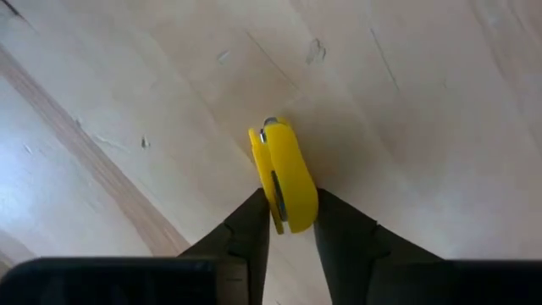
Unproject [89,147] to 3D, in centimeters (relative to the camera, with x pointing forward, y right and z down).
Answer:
(11.8, -8.0, -0.3)

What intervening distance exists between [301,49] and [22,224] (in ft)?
0.51

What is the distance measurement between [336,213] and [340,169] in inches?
1.39

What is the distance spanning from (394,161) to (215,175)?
0.07 m

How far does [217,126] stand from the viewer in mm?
111

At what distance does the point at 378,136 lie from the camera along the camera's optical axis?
109 millimetres

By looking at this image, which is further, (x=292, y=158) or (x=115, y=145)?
(x=115, y=145)

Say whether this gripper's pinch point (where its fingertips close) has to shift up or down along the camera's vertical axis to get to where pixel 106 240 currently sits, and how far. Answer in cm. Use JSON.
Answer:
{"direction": "down", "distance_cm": 2.2}

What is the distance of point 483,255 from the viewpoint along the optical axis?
0.390 ft

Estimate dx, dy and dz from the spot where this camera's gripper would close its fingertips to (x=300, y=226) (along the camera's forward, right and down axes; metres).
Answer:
(-0.016, -0.001, 0.005)

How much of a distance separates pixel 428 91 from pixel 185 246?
0.12m

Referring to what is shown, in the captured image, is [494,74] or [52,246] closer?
[494,74]

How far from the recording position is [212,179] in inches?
4.65

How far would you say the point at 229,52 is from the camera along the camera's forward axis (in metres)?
0.10

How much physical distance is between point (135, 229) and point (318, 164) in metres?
0.09

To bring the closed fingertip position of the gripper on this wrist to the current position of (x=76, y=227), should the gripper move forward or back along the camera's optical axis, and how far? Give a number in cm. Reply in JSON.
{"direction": "forward", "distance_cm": 2.1}

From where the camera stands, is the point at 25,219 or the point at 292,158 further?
the point at 25,219

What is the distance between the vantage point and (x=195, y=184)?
0.392 ft

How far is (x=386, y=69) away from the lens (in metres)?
0.10

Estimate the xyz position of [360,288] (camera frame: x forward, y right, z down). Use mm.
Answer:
(66, 21, 32)

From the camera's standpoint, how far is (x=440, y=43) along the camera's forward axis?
9.7cm

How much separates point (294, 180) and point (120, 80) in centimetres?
8.0

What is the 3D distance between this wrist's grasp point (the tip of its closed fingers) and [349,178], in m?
0.02

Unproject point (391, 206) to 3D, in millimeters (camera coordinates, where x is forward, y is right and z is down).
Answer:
(117, 51, 22)

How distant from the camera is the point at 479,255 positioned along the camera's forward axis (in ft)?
0.39
